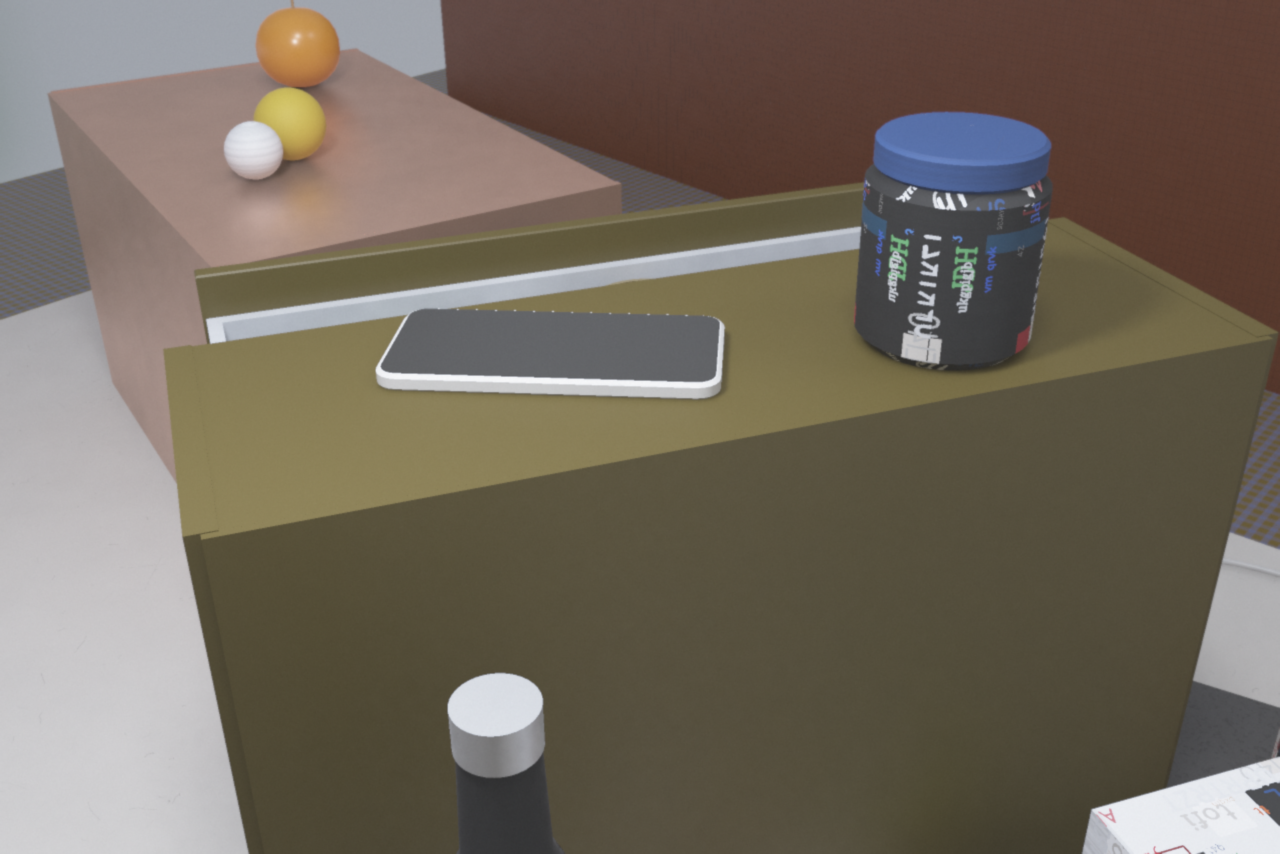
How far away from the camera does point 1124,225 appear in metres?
3.430

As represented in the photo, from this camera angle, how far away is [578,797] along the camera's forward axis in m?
0.600

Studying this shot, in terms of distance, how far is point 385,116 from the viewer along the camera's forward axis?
3.540 ft

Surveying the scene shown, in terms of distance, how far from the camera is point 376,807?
562 mm

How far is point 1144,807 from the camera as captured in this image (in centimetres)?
43.5

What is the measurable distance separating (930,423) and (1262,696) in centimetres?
45.4

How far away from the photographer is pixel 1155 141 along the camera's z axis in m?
3.291

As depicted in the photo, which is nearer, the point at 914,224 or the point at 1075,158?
the point at 914,224

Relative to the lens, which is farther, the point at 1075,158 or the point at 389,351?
the point at 1075,158

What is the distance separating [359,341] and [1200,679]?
2.002 feet

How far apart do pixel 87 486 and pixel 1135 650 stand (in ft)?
2.769

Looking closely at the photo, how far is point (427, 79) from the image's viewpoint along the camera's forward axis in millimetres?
5998

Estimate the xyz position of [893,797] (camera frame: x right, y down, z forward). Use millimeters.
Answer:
(129, 188, 675)

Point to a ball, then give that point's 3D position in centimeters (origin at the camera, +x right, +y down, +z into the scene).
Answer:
(293, 121), at (-24.7, -21.8, 94.6)

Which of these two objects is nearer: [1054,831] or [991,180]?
[991,180]

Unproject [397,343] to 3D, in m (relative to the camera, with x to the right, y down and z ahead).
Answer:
(-0.110, -0.038, 0.601)

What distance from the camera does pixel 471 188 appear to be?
0.920 metres

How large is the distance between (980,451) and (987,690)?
144 millimetres
